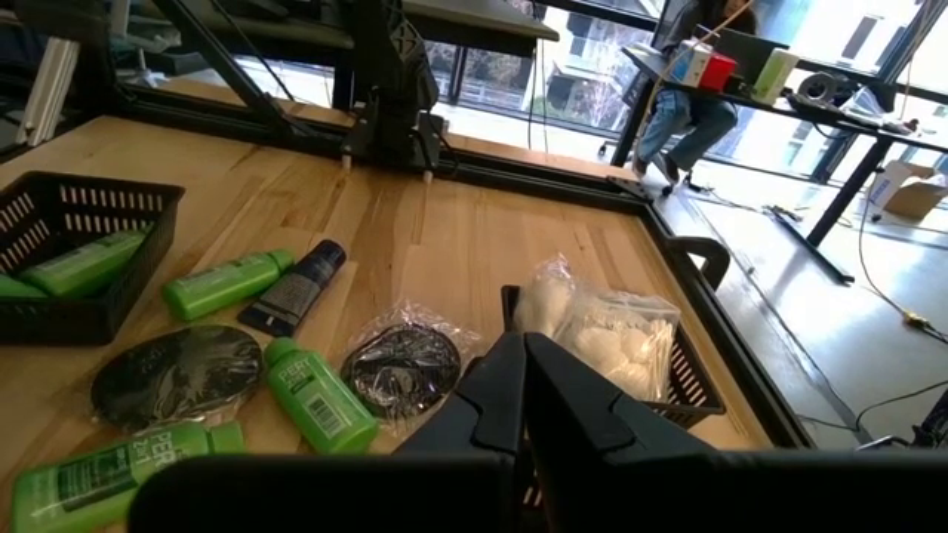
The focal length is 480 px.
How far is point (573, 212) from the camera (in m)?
0.664
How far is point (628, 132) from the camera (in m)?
2.508
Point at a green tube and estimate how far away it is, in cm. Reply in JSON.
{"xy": [336, 424], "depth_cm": 29.1}
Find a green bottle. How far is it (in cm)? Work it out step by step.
Pixel: (212, 289)
Edge pixels: (224, 263), (236, 301)
Apparent size = sqrt((236 - 224)^2 + (301 - 263)^2) = 40 px
True size: about 3.3 cm
Depth = focal length * true size / apparent size = 480 * 3.3 / 40 = 39.6 cm
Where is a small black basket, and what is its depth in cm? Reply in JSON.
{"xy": [64, 209], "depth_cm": 39.7}
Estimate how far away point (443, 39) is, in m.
1.003
